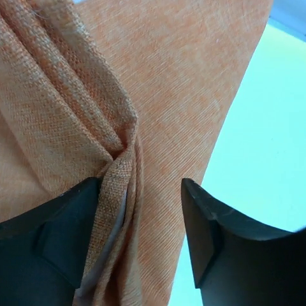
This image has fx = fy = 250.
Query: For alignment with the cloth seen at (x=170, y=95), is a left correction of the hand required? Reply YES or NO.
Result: NO
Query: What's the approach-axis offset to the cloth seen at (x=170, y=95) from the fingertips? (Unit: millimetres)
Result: 88
